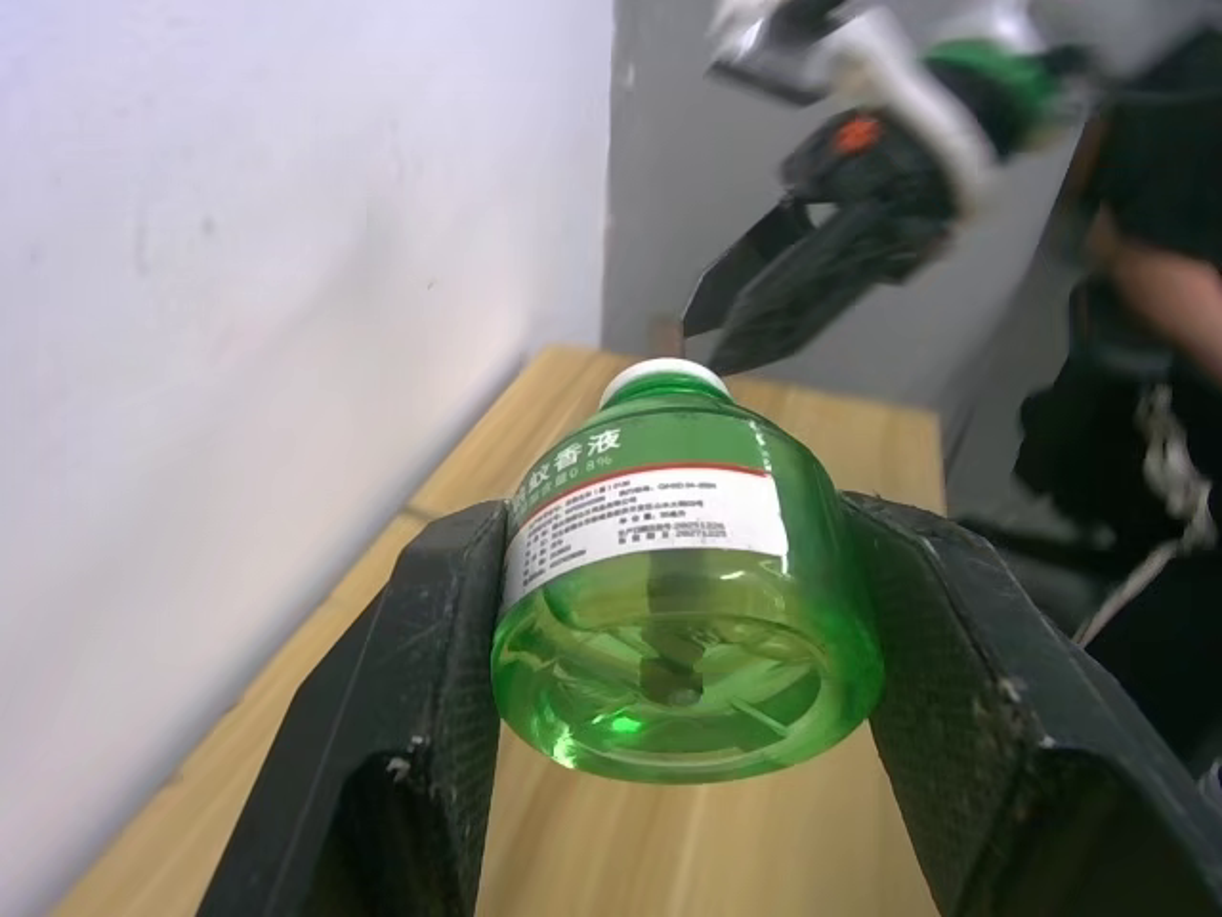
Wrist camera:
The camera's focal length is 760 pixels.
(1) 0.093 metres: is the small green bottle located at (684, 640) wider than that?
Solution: Nope.
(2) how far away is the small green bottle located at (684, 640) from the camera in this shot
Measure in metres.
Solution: About 0.074 metres.
